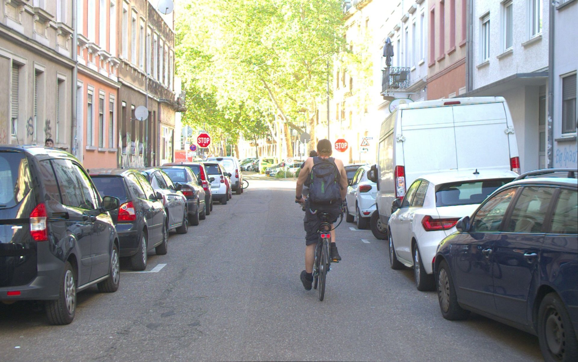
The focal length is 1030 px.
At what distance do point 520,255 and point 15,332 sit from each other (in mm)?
4608

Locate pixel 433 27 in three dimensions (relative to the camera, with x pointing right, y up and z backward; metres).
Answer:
(5.88, 5.96, -41.41)

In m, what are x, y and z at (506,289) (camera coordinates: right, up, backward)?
(1.84, -0.93, -8.67)

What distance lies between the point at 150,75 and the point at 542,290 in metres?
39.3

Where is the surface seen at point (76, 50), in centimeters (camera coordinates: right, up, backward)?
(-604, 360, -2950)

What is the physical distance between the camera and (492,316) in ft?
30.2

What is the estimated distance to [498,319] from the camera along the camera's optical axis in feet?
28.9

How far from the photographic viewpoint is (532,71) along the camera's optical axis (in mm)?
24046

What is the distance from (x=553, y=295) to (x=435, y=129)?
8.64 m

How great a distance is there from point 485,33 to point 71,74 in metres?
11.9

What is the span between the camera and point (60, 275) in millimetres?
9247

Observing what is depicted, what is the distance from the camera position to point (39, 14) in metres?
25.6

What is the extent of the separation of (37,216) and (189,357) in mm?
2080

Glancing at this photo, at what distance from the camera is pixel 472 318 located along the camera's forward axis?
10024 millimetres

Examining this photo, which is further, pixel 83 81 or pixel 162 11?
pixel 162 11

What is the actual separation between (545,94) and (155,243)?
39.9 feet

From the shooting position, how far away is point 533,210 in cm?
859

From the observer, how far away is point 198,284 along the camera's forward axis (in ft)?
42.3

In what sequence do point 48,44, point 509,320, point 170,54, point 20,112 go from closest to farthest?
1. point 509,320
2. point 20,112
3. point 48,44
4. point 170,54

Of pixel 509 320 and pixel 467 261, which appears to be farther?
pixel 467 261

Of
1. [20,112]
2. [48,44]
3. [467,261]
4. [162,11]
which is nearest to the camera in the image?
[467,261]

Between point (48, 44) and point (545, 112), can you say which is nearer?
point (545, 112)

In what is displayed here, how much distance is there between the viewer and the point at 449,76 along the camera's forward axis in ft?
119
